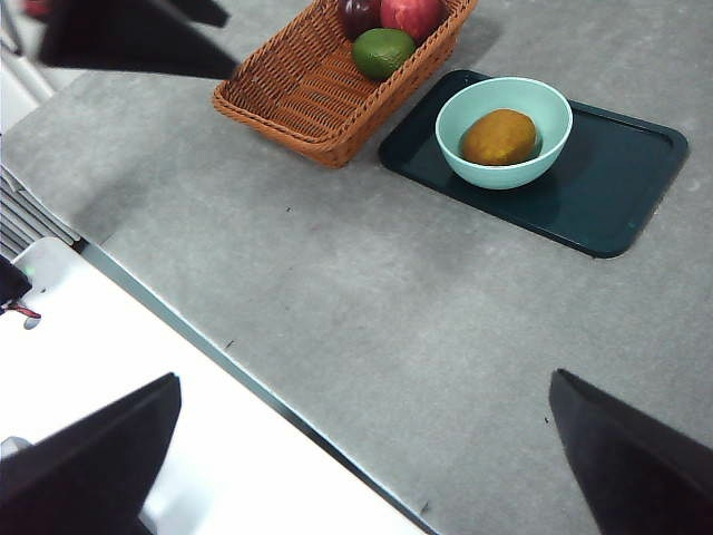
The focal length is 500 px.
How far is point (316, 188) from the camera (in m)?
0.540
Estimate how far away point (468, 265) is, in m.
0.450
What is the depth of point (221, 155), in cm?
60.1
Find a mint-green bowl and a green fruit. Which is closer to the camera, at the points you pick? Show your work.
Mint-green bowl: at (530, 97), depth ~ 48.5 cm
Green fruit: at (382, 49), depth ~ 55.3 cm
Comparison: 48.5 < 55.3
Closer: mint-green bowl
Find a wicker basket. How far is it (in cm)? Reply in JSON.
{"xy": [301, 91], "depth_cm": 61.9}
